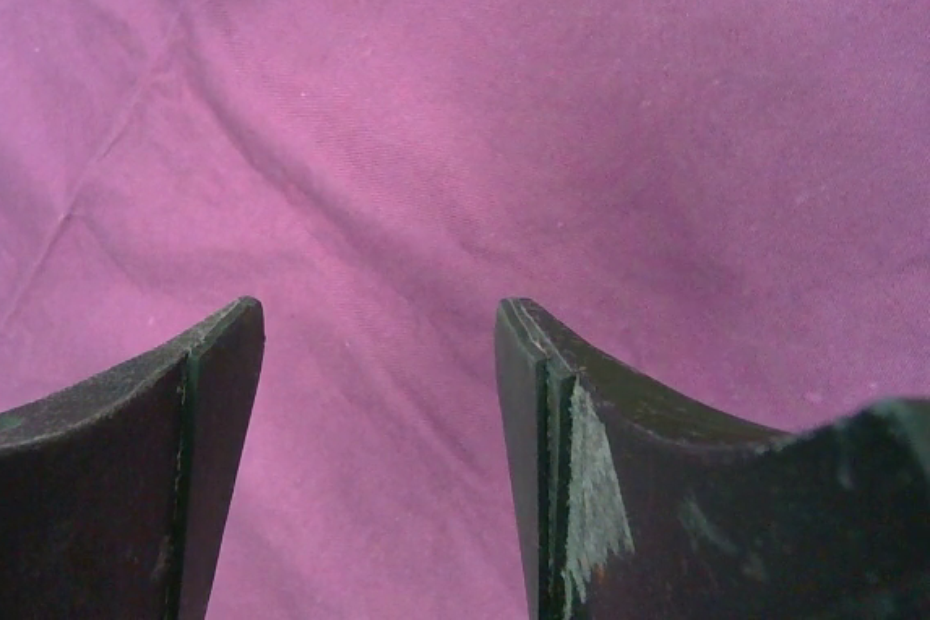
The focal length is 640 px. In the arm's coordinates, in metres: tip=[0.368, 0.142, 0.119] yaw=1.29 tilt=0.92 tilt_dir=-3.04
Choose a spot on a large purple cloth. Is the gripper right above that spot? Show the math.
Large purple cloth: at (602, 80)
Going straight down, the gripper lands at: (499, 268)
Offset right in the image ≈ 0.036 m
Offset up in the image ≈ 0.067 m
Image right, in the arm's axes = (cos(yaw), sin(yaw)) = (cos(1.29), sin(1.29)) = (0.277, 0.961)
Image up, in the arm's axes = (-sin(yaw), cos(yaw)) = (-0.961, 0.277)
Move = offset right · image right + offset up · image up = 0.036 · (0.277, 0.961) + 0.067 · (-0.961, 0.277) = (-0.054, 0.053) m
Goal = tip + move = (0.368, 0.142) + (-0.054, 0.053) = (0.314, 0.195) m
Distance to move = √((-0.054)² + 0.053²) = 0.076 m
Lined up (within 0.02 m)? 0.076 ≥ 0.02, so no
